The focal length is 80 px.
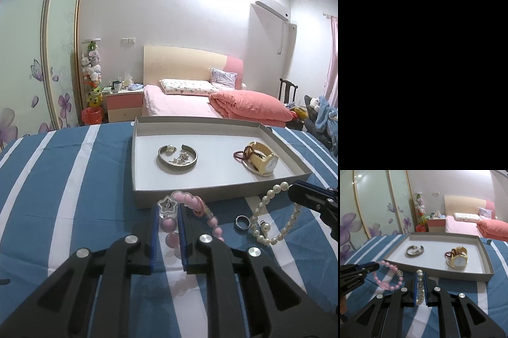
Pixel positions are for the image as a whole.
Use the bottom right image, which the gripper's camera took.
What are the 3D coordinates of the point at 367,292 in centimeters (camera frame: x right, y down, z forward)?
(-16.9, 11.7, 17.5)

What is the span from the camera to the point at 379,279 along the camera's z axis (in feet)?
0.703

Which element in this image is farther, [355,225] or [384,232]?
[384,232]

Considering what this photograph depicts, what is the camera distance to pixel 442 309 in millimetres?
49

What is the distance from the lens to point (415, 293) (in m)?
0.076

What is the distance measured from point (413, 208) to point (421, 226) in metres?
0.593

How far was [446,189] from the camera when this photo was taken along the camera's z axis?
1486mm

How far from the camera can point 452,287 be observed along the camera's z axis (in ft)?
0.561

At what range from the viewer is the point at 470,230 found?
111.3 centimetres

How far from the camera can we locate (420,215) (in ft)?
6.536

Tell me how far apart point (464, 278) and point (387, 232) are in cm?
136.3

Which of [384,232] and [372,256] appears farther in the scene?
[384,232]

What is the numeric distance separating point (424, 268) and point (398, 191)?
6.116ft

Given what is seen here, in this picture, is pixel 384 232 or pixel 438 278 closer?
pixel 438 278

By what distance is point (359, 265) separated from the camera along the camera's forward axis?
14.6 cm

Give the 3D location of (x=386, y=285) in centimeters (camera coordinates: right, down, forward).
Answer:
(-9.8, 8.1, 17.9)

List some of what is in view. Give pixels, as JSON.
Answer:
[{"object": "pearl bracelet", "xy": [420, 283]}]

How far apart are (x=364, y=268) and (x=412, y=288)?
5.11 inches
